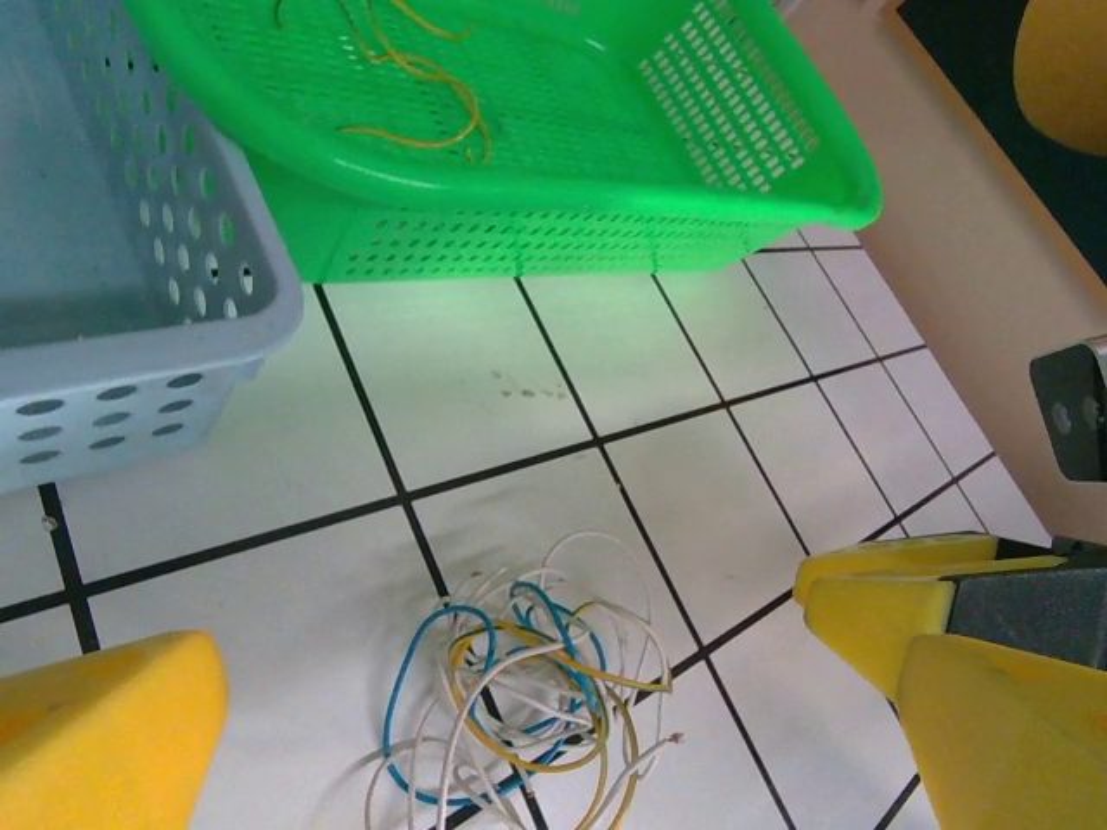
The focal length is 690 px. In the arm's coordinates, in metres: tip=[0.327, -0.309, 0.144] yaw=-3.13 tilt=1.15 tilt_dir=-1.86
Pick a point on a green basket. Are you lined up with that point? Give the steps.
Green basket: at (670, 134)
Where the gripper would land if lowered straight down: (292, 775)
Error right in the image: about 0.161 m
Error up in the image: about 0.394 m
Image right, in the arm's axes = (cos(yaw), sin(yaw)) = (cos(-3.13), sin(-3.13)) = (-1.000, -0.012)
Image up, in the arm's axes = (-sin(yaw), cos(yaw)) = (0.012, -1.000)
Move = error right * image right + error up * image up = 0.161 * (-1.000, -0.012) + 0.394 * (0.012, -1.000) = (-0.156, -0.396) m
New position = tip + move = (0.327, -0.309) + (-0.156, -0.396) = (0.171, -0.705) m
Length of the move = sqrt((-0.156)^2 + (-0.396)^2) = 0.426 m
Lined up (within 0.02 m)? 0.426 >= 0.02, so no
